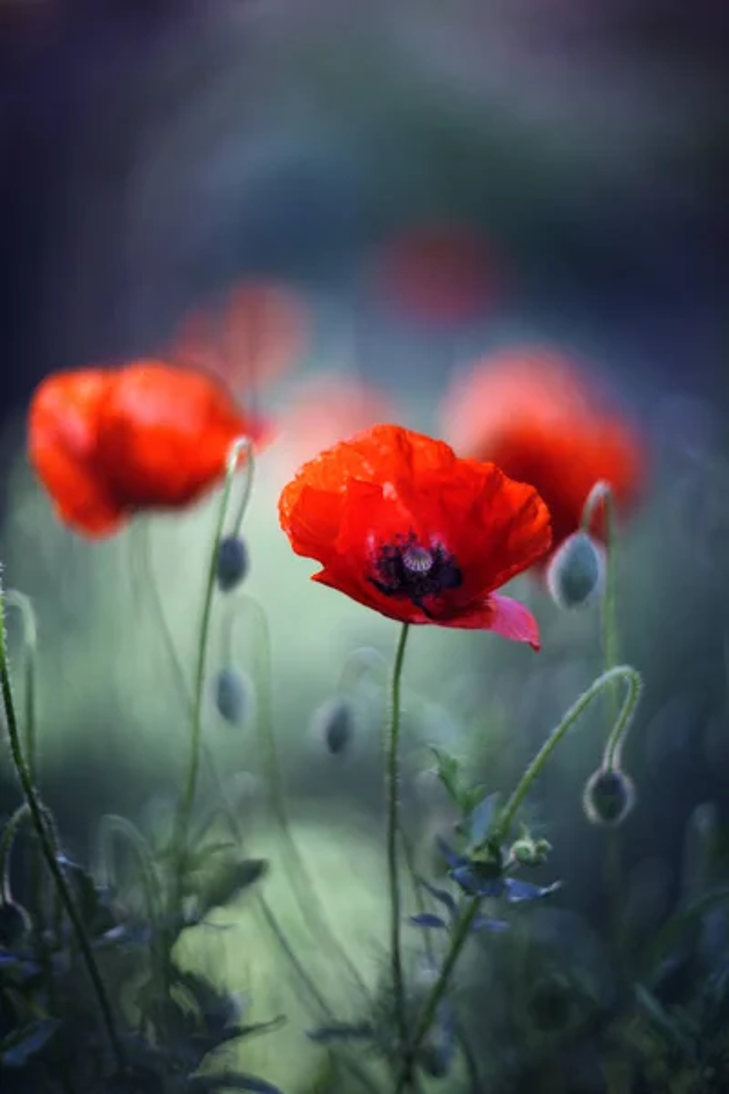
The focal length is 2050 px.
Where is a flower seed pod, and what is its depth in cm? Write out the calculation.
Location: (576, 573)
Endpoints: (567, 609), (585, 533)
Size in the image = sqrt((585 - 567)**2 + (609 - 533)**2) = 78 px
Physical size ~ 2.1 cm
Distance = focal length * physical size / size in the image = 2050 * 2.1 / 78 = 55.2 cm
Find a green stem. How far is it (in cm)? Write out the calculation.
Location: (215, 777)
Endpoints: (135, 526), (328, 1018)
Size in the image = sqrt((328 - 135)**2 + (1018 - 526)**2) = 529 px
Physical size ~ 14.6 cm
Distance = focal length * physical size / size in the image = 2050 * 14.6 / 529 = 56.6 cm
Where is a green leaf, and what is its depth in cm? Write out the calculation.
Location: (230, 1083)
Endpoints: (188, 1083), (277, 1087)
Size in the image = sqrt((277 - 188)**2 + (1087 - 1083)**2) = 89 px
Physical size ~ 2.2 cm
Distance = focal length * physical size / size in the image = 2050 * 2.2 / 89 = 50.7 cm
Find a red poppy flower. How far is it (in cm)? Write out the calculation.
Location: (418, 531)
Endpoints: (292, 482), (523, 569)
Size in the image = sqrt((523 - 292)**2 + (569 - 482)**2) = 247 px
Physical size ~ 5.9 cm
Distance = focal length * physical size / size in the image = 2050 * 5.9 / 247 = 49.0 cm
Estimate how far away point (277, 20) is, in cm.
87.6
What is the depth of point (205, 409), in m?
0.584
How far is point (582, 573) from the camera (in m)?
0.541
